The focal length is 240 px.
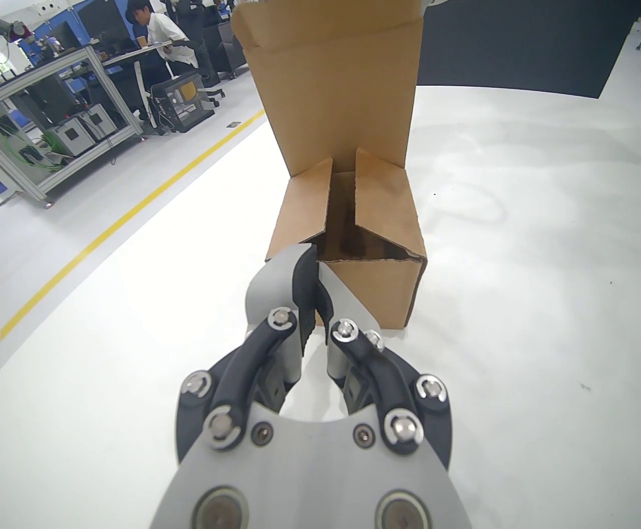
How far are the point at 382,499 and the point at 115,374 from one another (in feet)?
0.791

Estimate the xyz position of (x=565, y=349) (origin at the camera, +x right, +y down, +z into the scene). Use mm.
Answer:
(167, 54, 145)

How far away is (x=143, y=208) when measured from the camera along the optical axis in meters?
1.613

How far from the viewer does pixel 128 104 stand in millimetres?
2354

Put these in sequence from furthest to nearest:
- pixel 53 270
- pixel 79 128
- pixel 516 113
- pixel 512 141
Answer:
1. pixel 79 128
2. pixel 53 270
3. pixel 516 113
4. pixel 512 141

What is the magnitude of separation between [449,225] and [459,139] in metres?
0.175

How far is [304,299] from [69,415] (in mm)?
239

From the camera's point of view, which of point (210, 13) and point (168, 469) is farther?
point (210, 13)

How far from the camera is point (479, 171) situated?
0.884ft

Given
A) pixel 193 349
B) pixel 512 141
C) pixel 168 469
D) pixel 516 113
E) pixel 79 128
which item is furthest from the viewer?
pixel 79 128

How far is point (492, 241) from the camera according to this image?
0.683 ft

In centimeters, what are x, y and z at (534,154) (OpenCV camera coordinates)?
(27.0, -13.8, 27.1)

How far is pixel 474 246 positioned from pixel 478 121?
0.841ft

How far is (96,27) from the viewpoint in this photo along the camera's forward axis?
1819 mm

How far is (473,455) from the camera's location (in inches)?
4.88

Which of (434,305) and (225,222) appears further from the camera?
(225,222)

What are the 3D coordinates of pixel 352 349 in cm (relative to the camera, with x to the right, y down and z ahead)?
(1.3, 2.7, 8.0)

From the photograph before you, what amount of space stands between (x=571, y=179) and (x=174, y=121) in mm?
3037

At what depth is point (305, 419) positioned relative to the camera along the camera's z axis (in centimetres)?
15.3

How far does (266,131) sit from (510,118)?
39.3 centimetres

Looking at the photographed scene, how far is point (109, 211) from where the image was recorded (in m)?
1.682

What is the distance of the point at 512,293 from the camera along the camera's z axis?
176 mm

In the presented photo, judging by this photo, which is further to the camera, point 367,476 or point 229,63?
point 229,63
